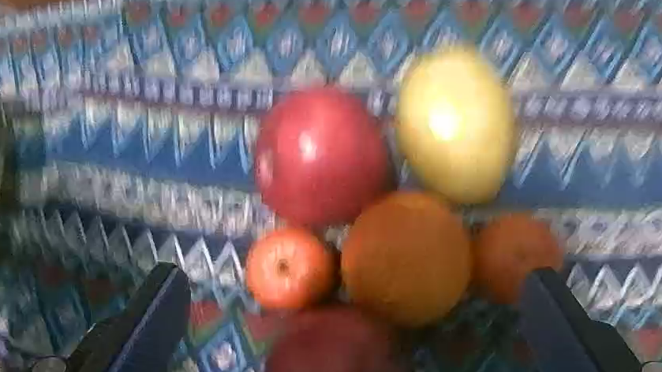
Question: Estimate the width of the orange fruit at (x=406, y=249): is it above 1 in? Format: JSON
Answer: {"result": true}

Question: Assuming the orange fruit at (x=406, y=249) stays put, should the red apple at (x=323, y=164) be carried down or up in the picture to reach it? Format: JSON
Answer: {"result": "down"}

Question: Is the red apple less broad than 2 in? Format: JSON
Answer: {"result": false}

